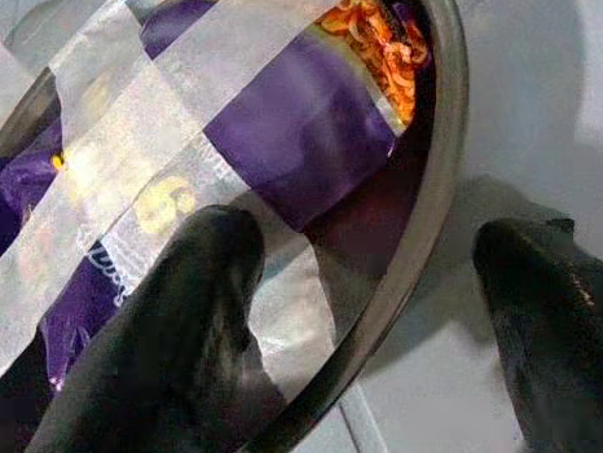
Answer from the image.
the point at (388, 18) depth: 112 millimeters
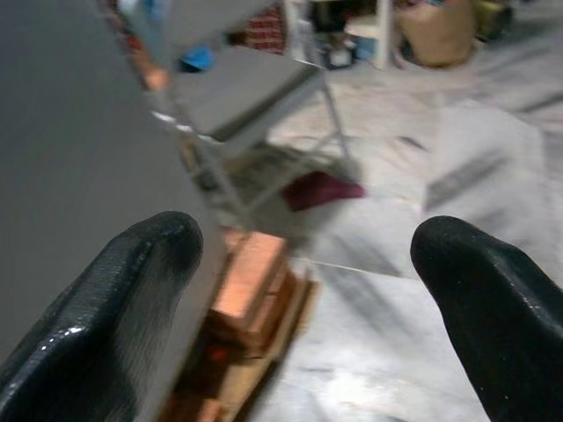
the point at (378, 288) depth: 874 millimeters
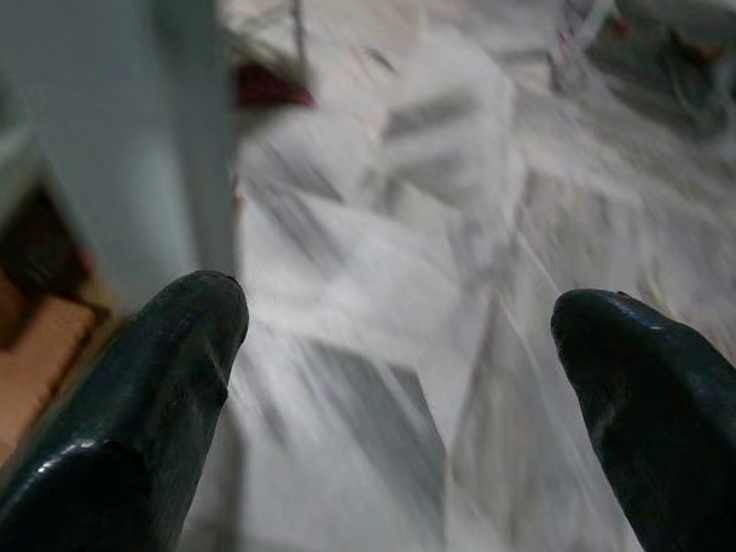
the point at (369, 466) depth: 766 millimeters
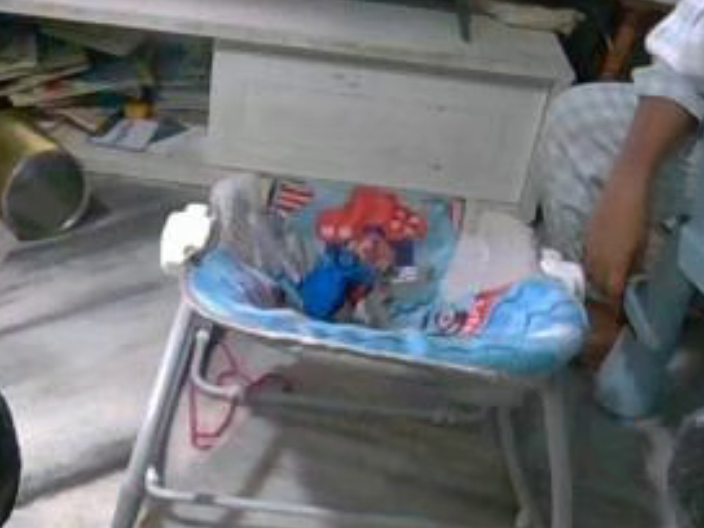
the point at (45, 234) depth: 1560 millimeters
